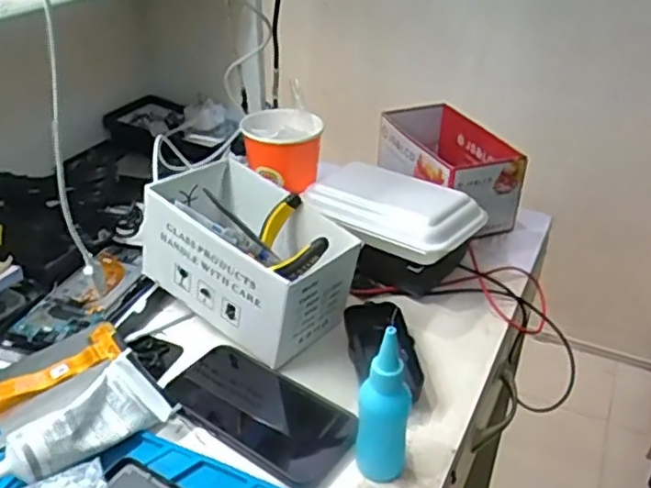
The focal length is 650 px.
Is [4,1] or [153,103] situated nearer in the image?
[4,1]

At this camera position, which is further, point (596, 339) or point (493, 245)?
point (596, 339)

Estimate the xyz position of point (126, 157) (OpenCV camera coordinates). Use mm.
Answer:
(-275, -120, 895)

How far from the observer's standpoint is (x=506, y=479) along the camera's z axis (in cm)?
142.9

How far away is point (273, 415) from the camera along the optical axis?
0.59 m

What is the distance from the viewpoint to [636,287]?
142.5 cm

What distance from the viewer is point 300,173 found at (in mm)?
683

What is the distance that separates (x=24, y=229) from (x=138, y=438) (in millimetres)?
267

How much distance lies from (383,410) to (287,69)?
1543 mm

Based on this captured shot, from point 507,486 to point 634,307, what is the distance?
0.50 m

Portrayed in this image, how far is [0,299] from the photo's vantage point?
0.59 meters

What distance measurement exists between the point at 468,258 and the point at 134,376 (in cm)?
34.4

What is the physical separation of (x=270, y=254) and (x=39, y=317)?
215mm

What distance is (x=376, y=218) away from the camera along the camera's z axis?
61.3cm

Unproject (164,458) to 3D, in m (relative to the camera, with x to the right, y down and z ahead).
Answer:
(-0.115, 0.153, 0.462)

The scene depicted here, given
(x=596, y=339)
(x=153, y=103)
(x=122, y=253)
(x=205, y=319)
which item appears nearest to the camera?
(x=205, y=319)

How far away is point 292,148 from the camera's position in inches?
25.95

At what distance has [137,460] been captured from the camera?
1.503ft

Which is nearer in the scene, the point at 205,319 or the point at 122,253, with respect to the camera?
the point at 205,319

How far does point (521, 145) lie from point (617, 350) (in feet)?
2.26

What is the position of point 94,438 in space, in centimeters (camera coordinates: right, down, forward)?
(-16.4, 13.8, 45.9)

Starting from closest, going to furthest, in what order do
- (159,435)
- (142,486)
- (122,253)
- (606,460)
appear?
(142,486), (159,435), (122,253), (606,460)

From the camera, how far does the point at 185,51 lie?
0.98 m
